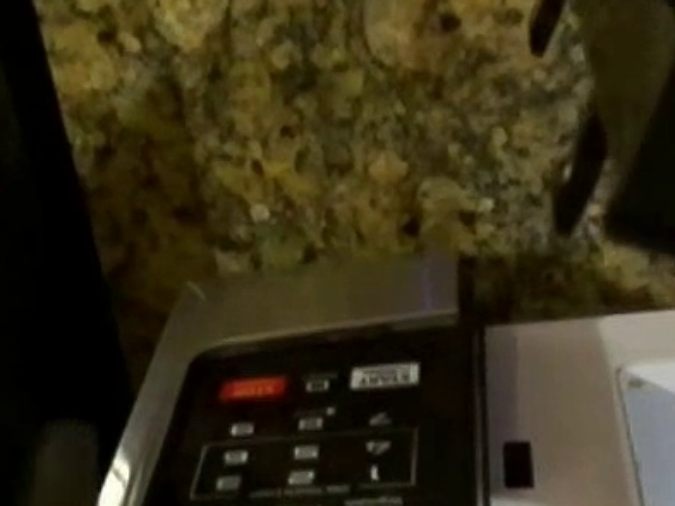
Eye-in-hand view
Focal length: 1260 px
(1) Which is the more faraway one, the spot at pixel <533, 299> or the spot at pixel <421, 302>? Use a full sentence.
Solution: Of the spot at pixel <533, 299> and the spot at pixel <421, 302>, the more distant from the viewpoint is the spot at pixel <533, 299>.
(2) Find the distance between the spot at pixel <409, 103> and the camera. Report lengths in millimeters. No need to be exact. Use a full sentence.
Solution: Along the camera's viewing axis, the spot at pixel <409, 103> is 443 mm out.
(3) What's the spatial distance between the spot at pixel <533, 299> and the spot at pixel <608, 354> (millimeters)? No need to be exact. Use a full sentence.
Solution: The real-world distance between the spot at pixel <533, 299> and the spot at pixel <608, 354> is approximately 55 mm.
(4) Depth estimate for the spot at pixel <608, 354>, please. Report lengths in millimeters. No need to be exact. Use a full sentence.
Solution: From where the picture was taken, the spot at pixel <608, 354> is about 424 mm away.
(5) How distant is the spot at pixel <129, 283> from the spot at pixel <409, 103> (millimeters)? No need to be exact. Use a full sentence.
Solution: The spot at pixel <129, 283> lies at a distance from the spot at pixel <409, 103> of about 129 mm.
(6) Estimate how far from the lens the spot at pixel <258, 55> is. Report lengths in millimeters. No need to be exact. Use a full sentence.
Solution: The spot at pixel <258, 55> lies at roughly 440 mm from the camera.
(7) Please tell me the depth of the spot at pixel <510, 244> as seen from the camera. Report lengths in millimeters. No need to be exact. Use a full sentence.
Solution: The estimated depth of the spot at pixel <510, 244> from the camera is 463 mm.
